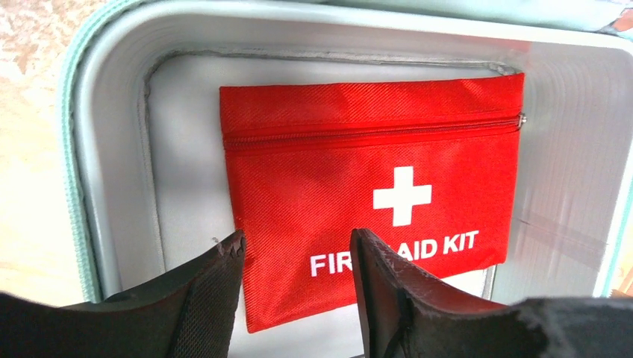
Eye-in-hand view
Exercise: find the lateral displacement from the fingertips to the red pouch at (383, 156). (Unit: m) 0.043 to the right
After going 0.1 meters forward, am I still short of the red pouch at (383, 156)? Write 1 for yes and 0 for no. 0
